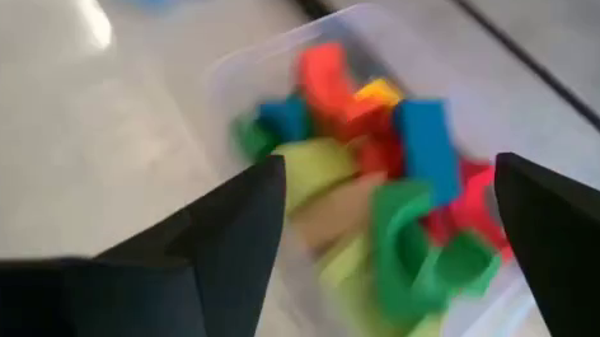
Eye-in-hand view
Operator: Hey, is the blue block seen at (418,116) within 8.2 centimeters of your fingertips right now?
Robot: No
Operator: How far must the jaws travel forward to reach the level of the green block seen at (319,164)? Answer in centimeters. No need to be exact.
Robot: Around 13 centimeters
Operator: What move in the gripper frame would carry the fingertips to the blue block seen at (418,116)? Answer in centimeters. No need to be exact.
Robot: 3 centimeters right, 4 centimeters down, 14 centimeters forward
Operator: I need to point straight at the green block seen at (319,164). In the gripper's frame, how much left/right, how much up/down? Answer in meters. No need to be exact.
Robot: 0.03 meters left, 0.06 meters down
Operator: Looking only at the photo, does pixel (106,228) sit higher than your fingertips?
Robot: No
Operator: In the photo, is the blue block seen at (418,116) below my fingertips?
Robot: No
